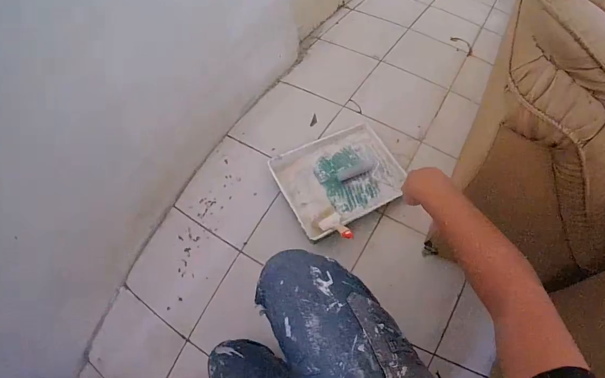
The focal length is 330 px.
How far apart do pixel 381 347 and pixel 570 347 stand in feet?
0.87

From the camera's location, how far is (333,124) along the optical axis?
3.657ft

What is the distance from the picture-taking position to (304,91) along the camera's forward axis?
1.21 meters

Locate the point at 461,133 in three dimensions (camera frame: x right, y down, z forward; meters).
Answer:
(0.558, -0.207, 1.063)

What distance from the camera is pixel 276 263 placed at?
515mm

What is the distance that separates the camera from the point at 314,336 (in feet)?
1.43

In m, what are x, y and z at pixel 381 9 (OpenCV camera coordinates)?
(0.357, -0.929, 1.482)

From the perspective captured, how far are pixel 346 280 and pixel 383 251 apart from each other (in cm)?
40.4

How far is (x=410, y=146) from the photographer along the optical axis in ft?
3.38

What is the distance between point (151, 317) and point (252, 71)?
2.765 ft

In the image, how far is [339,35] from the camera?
1.38m

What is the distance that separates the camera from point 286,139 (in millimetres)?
1099

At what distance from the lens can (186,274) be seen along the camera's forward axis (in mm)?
916

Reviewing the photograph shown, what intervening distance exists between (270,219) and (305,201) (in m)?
0.11

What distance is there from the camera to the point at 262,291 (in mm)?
516

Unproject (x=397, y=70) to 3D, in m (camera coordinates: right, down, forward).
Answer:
(0.365, -0.483, 1.232)
